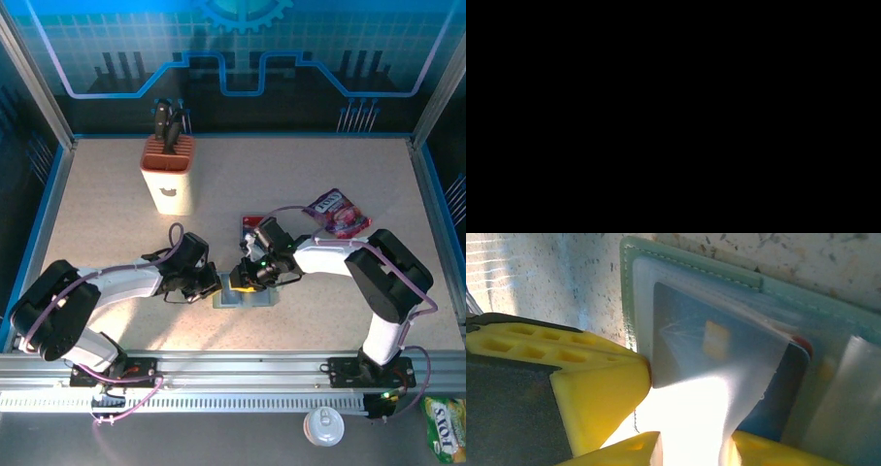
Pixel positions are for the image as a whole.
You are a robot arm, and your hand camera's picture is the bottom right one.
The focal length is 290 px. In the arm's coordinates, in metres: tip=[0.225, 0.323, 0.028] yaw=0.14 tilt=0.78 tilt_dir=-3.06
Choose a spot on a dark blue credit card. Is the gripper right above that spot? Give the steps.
Dark blue credit card: at (777, 388)
Spot straight below the gripper: (714, 429)
Offset right in the image: about 0.021 m
Offset up in the image: about 0.026 m
Image right, in the arm's axes = (cos(yaw), sin(yaw)) = (cos(0.14), sin(0.14)) = (0.990, 0.140)
Image up, in the arm's axes = (-sin(yaw), cos(yaw)) = (-0.140, 0.990)
Move = offset right * image right + offset up * image up = 0.021 * (0.990, 0.140) + 0.026 * (-0.140, 0.990) = (0.017, 0.029) m
Target = tip + move = (0.225, 0.323) + (0.017, 0.029) = (0.242, 0.352) m
Distance to move = sqrt(0.017^2 + 0.029^2) = 0.034 m
Lined up (within 0.02 m)? 0.034 >= 0.02, so no
